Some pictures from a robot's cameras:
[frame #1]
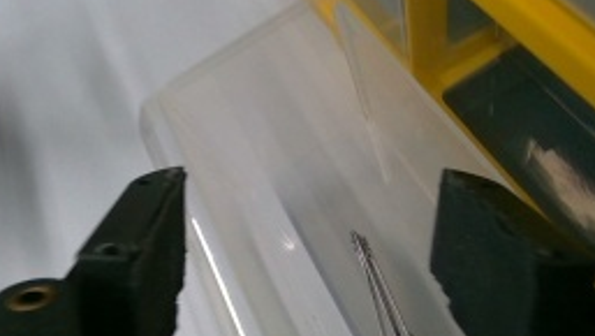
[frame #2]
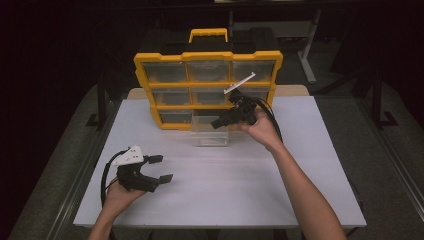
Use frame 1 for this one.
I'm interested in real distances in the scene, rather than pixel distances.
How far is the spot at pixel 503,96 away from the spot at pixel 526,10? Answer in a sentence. From the spot at pixel 503,96 to the spot at pixel 526,10 it is 111 millimetres.
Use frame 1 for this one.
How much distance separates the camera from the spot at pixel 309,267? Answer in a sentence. The distance between the camera and the spot at pixel 309,267 comes out to 235 millimetres.
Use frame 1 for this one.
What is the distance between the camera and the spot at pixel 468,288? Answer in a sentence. From the lens, the spot at pixel 468,288 is about 91 millimetres away.
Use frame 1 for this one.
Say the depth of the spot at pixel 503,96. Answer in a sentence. In camera coordinates, the spot at pixel 503,96 has a depth of 233 millimetres.
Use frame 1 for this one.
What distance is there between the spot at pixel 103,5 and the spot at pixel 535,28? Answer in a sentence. A string stretched from the spot at pixel 103,5 to the spot at pixel 535,28 would measure 321 millimetres.
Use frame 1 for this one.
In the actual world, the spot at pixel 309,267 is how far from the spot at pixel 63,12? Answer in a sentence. Going straight from the spot at pixel 309,267 to the spot at pixel 63,12 covers 279 millimetres.
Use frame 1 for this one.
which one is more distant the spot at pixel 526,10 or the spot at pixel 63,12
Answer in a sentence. Of the pair the spot at pixel 526,10 and the spot at pixel 63,12, the one farther out is the spot at pixel 63,12.
